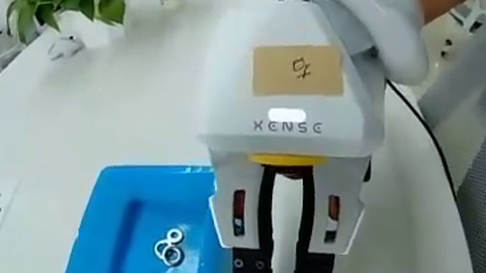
Q1. Estimate the physical length of the tan sticker from the picture. (Unit: cm)
A1. 2.4 centimetres

Q2. What distance separates the tan sticker from the camera? (Unit: cm)
A2. 7.4 centimetres

